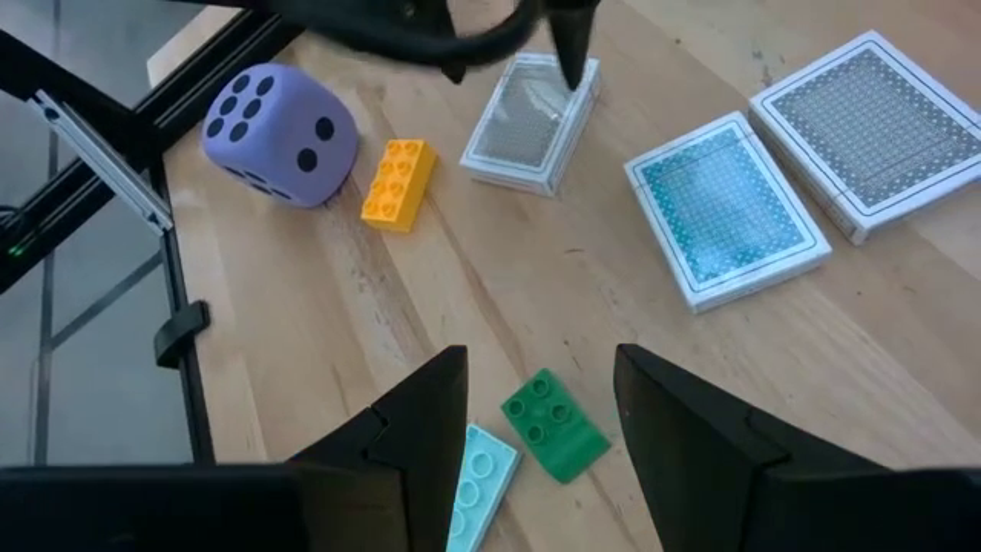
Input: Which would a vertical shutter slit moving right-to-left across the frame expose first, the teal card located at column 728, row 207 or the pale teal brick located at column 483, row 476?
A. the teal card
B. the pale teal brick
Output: A. the teal card
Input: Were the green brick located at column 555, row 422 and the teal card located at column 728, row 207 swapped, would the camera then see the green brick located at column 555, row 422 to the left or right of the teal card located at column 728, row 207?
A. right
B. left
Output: A. right
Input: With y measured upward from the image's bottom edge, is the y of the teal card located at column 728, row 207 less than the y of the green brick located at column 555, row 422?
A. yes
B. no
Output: B. no
